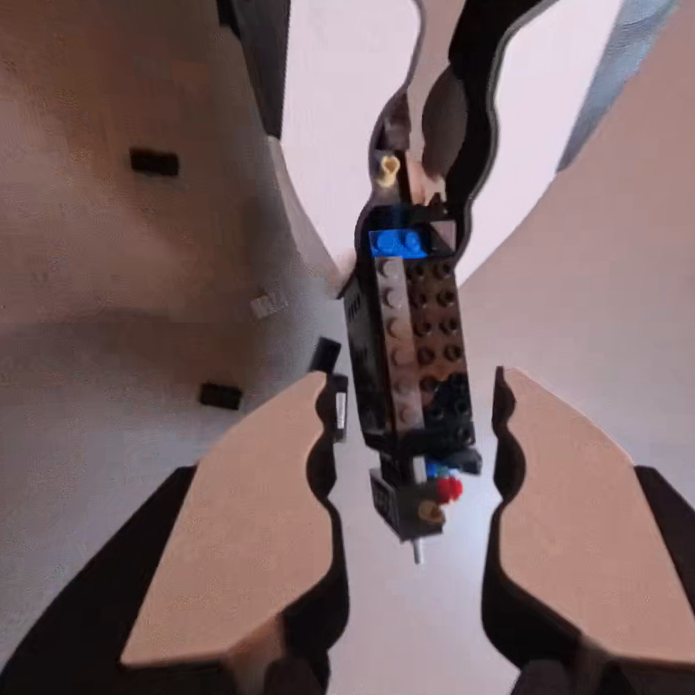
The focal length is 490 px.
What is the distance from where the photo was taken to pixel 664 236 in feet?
0.925

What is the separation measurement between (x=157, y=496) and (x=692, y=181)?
34.1 centimetres

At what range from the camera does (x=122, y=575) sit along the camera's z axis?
0.074 m

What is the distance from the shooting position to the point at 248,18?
0.107 metres

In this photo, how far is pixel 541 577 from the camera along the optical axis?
6.4cm

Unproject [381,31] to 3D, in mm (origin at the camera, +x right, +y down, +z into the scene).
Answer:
(9, -64, 110)

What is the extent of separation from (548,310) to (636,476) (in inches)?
7.75

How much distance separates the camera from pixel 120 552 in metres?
0.078

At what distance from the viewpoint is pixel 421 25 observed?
0.362ft

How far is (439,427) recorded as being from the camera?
0.457ft

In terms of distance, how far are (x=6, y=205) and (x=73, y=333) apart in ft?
0.169

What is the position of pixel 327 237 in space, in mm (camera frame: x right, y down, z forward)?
(-4, -28, 139)

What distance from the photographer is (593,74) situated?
0.120 meters

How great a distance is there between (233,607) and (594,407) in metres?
0.259

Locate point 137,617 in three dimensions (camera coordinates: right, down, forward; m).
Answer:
(-0.028, 0.037, 0.067)

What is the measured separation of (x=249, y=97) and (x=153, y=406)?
140 mm

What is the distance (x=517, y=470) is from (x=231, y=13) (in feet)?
0.406

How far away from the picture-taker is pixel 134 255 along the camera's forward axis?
22.3cm
